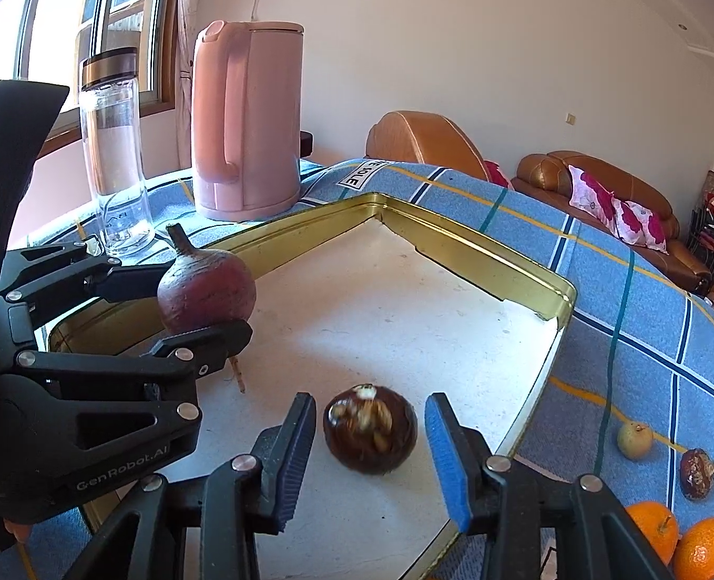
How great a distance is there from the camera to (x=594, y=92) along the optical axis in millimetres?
1780

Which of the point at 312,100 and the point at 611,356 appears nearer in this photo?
the point at 611,356

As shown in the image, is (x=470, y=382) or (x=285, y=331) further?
(x=285, y=331)

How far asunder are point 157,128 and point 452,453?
2.292 m

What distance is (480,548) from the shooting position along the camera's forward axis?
10.0cm

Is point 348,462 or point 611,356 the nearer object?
point 348,462

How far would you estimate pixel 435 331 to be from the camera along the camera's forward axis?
209mm

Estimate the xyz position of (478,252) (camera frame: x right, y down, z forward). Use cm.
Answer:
(9.7, -3.1, 24.6)

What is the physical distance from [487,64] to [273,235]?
2.495 m

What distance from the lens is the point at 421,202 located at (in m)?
0.324

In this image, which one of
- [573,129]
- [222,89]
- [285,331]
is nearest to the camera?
[285,331]

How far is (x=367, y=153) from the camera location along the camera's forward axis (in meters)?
1.918

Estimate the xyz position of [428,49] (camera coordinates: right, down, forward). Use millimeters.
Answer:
(478, -1726, 1785)

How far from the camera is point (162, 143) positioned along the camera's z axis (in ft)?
5.549

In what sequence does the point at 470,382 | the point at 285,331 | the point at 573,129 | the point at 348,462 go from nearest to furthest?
the point at 348,462
the point at 470,382
the point at 285,331
the point at 573,129

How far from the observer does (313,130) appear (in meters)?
2.156

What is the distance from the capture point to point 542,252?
26.4 cm

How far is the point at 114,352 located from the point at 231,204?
0.704 ft

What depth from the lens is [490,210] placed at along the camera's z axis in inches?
11.84

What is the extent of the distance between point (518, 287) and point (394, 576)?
0.699 feet

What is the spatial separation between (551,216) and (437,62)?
7.343 ft

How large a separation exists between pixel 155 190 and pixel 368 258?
31.9 cm

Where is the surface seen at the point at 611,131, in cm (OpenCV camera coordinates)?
(222.0, -149.1, 193.6)
